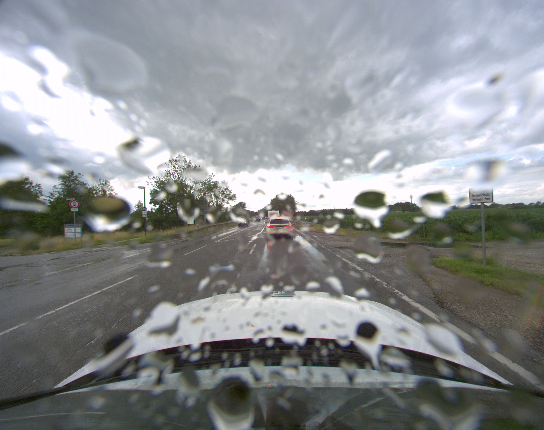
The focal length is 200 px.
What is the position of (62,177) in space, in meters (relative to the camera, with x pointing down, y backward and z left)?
(-5.67, -32.61, 34.13)

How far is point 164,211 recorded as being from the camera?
51.8 metres

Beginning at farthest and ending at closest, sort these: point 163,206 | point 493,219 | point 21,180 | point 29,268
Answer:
point 163,206
point 21,180
point 493,219
point 29,268

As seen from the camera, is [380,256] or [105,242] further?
[105,242]

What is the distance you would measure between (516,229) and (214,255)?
67.7 ft

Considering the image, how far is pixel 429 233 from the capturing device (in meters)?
14.8

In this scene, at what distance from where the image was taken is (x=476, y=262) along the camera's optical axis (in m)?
5.79

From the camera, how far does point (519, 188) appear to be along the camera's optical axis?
503cm

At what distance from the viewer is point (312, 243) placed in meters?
10.7

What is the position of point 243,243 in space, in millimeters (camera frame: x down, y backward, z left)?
(1680, -11675, 1876)

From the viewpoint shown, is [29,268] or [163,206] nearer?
[29,268]

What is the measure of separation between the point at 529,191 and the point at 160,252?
13.0 m

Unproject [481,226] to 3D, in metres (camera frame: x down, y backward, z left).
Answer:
(0.92, -15.11, -15.25)

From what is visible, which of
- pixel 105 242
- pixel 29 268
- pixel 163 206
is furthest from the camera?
pixel 163 206

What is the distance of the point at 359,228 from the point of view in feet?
83.2

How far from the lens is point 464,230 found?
15.1m

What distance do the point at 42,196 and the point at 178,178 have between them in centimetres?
2861

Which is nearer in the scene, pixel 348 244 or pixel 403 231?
pixel 348 244

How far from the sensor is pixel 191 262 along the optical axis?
710 centimetres

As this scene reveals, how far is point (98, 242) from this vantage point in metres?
18.2

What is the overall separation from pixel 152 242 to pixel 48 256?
5628mm

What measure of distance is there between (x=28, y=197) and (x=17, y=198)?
36.4 feet

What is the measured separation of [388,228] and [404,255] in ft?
38.8
